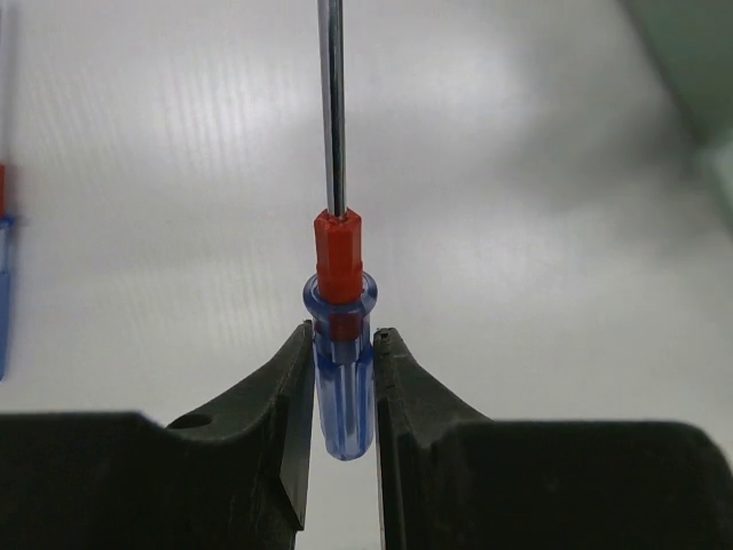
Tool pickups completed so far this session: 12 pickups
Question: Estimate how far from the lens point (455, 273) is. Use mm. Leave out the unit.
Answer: 256

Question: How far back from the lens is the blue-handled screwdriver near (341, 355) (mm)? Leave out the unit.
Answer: 128

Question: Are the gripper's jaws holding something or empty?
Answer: Holding something

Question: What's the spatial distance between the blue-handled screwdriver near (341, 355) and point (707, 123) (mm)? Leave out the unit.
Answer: 234

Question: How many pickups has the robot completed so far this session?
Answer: 12 pickups

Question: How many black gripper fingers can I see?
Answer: Two

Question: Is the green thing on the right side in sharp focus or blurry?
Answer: Blurry

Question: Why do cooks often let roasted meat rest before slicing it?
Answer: Resting helps the meat hold on to its juices when it is cut.

